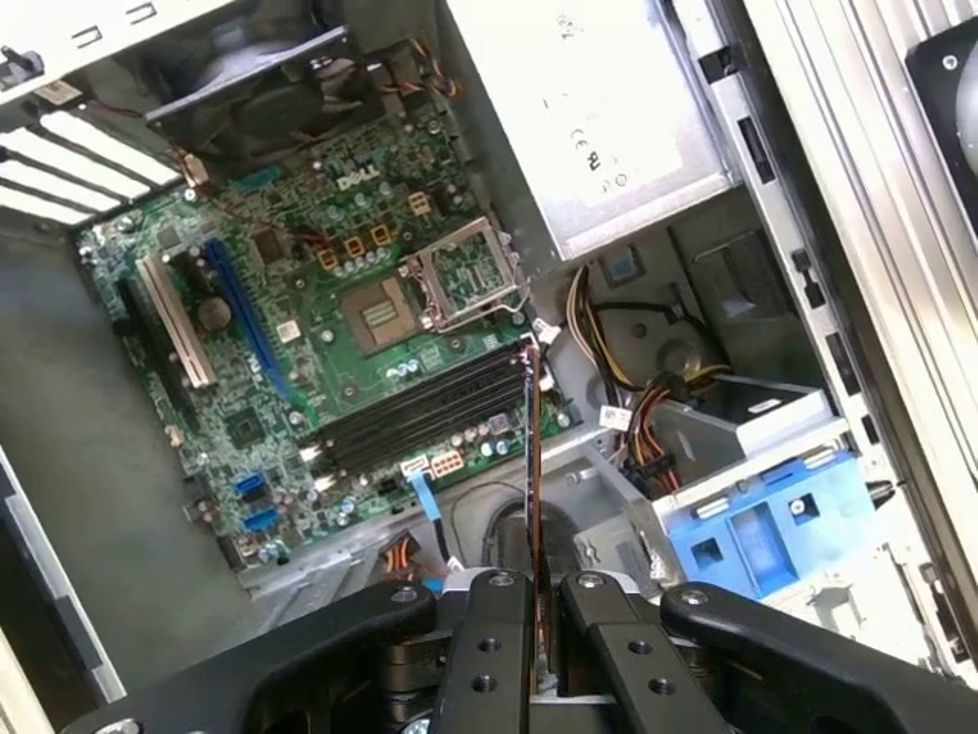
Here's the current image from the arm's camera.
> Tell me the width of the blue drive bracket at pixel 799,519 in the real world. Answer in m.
Probably around 0.043 m.
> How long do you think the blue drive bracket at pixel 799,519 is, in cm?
I'd put the blue drive bracket at pixel 799,519 at 8.0 cm.
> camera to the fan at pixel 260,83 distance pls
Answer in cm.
25.2 cm from the camera.
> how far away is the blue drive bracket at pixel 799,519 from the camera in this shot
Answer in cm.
The depth is 24.6 cm.
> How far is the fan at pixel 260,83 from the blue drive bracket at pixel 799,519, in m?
roughly 0.288 m
